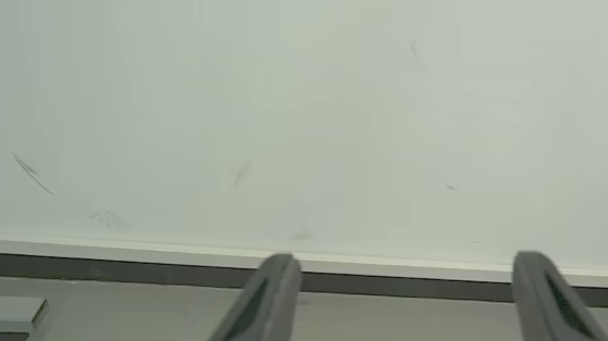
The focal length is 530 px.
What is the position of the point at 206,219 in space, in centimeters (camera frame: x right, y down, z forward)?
(-13.1, 7.0, 76.1)

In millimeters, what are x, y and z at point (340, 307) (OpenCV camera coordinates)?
(56, 205, 776)

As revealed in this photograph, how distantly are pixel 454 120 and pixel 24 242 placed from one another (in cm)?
61.1

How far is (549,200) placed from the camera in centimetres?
69.9

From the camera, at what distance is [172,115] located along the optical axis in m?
0.693

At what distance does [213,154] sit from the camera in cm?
71.3

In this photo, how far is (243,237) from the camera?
771 mm

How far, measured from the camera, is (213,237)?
2.541 ft

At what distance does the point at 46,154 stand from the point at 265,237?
0.969 feet

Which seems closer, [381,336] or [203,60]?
[203,60]

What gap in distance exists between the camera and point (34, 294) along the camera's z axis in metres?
0.794

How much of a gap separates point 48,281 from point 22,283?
0.033 meters

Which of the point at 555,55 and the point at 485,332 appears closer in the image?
the point at 555,55

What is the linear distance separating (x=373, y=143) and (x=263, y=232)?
20.6 centimetres

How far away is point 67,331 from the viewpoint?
28.98 inches

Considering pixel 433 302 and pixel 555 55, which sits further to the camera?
pixel 433 302

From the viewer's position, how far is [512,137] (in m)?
0.661

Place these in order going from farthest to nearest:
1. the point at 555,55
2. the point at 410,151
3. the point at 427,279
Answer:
the point at 427,279
the point at 410,151
the point at 555,55

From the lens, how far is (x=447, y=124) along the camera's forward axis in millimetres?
662

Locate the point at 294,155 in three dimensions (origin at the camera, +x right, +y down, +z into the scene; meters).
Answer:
(-0.010, -0.018, 0.704)

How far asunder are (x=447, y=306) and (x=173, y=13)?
544 millimetres

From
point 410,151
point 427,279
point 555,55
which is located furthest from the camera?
point 427,279

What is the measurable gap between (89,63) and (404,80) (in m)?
0.366
